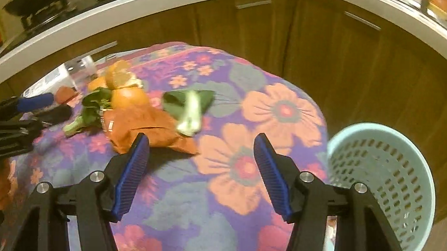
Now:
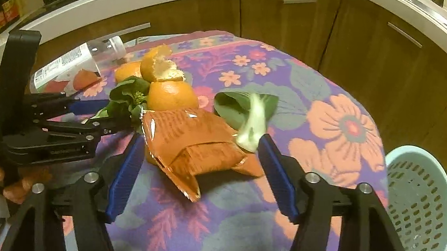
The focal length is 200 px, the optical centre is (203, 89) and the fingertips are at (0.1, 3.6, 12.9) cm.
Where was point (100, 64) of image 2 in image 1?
[76, 80]
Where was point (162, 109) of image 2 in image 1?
[121, 110]
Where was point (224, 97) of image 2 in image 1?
[168, 96]
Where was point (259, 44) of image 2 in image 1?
[207, 49]
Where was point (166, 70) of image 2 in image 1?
[127, 80]
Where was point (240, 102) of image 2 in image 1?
[178, 98]
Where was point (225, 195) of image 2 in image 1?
[168, 170]
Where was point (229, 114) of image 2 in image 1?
[172, 109]
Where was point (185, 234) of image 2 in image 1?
[139, 202]
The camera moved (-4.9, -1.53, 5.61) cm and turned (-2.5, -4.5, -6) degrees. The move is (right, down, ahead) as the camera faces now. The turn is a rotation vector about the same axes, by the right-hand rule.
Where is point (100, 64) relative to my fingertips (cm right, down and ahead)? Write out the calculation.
Match in image 1: (76, 80)
Lens distortion: too large to triangulate
Depth by eye ≈ 29.5 cm
Right of the camera ≈ -16.9 cm
Down from the camera ≈ -4.1 cm
From the fingertips = (right, down, depth) - fingertips = (-16.9, -4.1, 29.5) - (0.1, 3.6, 12.9) = (-17.0, -7.7, 16.6) cm
Between the fingers? no
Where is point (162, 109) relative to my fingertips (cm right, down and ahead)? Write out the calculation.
Match in image 1: (121, 110)
Lens distortion: too large to triangulate
Depth by eye ≈ 20.8 cm
Right of the camera = (x - centre x) * depth / focal length = (162 - 203) * 20.8 / 200 = -4.3 cm
Down from the camera = (y - centre y) * depth / focal length = (109 - 89) * 20.8 / 200 = 2.1 cm
From the fingertips = (right, down, depth) - fingertips = (-4.3, 2.1, 20.8) - (0.1, 3.6, 12.9) = (-4.4, -1.5, 7.9) cm
Between the fingers? no
